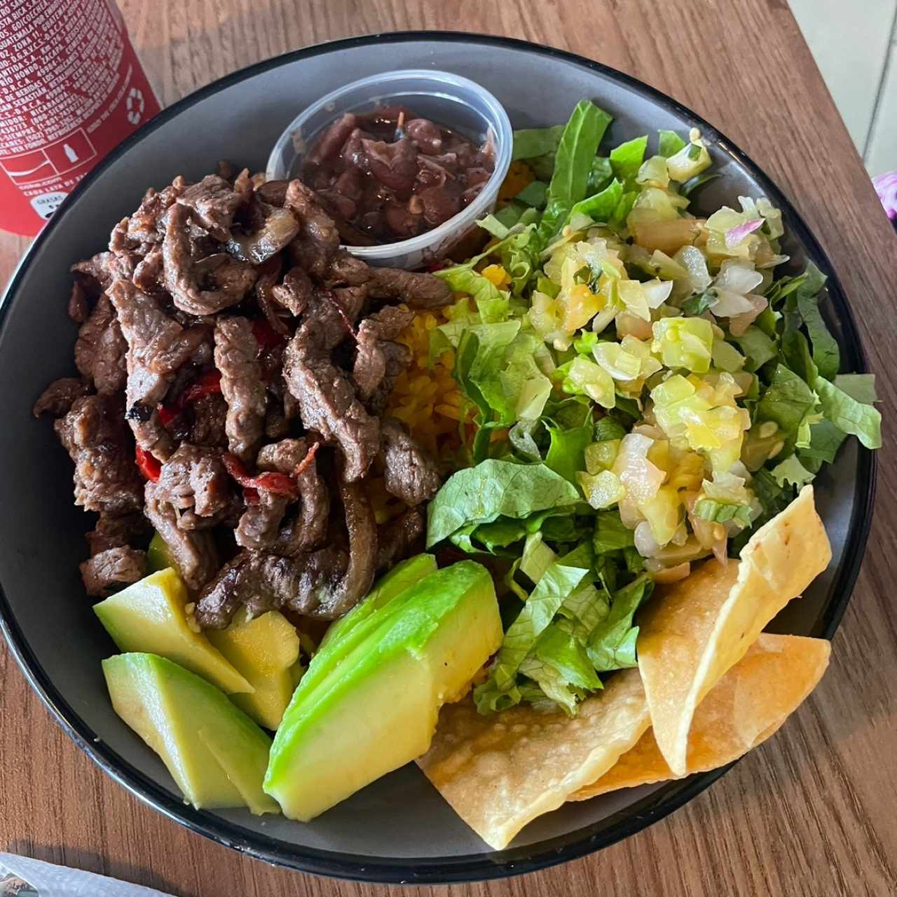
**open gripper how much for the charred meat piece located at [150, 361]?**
I'd say 2.1 cm.

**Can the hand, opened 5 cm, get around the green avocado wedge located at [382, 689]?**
Yes.

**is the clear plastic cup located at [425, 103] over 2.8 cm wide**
Yes.

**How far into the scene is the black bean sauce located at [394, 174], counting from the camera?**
37.9 cm or so.

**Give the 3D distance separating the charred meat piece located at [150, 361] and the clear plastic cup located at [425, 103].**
Straight line: 13.3 cm.

